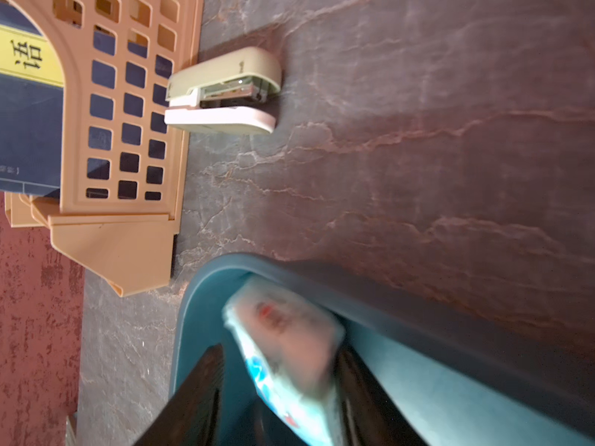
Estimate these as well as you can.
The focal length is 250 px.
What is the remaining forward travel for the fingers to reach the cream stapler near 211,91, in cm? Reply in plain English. The remaining forward travel before the fingers are even with the cream stapler near 211,91 is 12.4 centimetres.
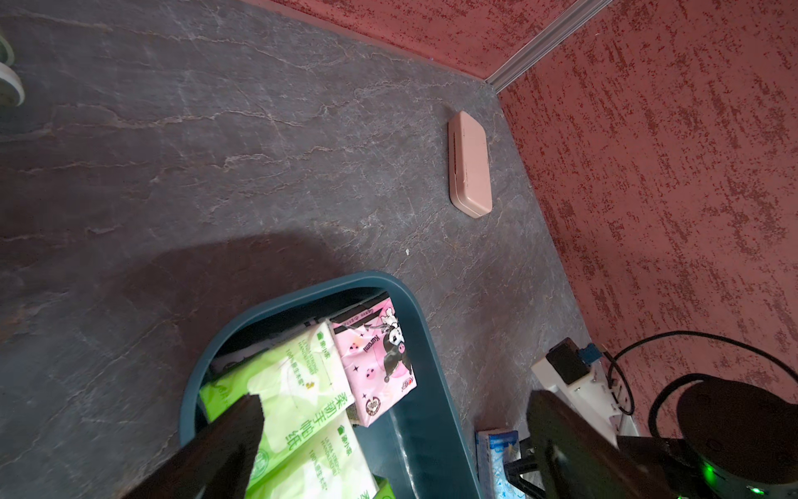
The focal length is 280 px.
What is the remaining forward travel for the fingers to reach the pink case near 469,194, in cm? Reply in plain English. The remaining forward travel before the fingers are even with the pink case near 469,194 is 33.2 centimetres.
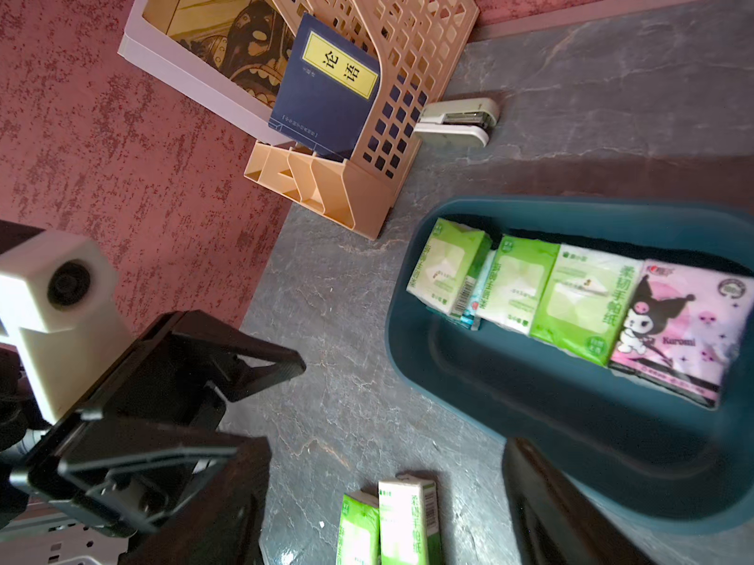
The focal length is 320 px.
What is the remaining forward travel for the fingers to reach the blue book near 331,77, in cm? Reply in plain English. The remaining forward travel before the fingers are even with the blue book near 331,77 is 40.4 centimetres.
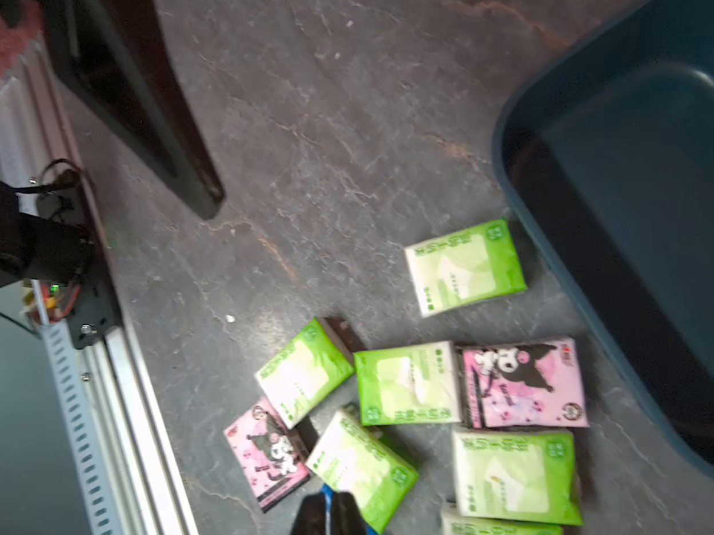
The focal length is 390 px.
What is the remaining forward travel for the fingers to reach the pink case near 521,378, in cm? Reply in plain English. The remaining forward travel before the fingers are even with the pink case near 521,378 is 14.3 centimetres.
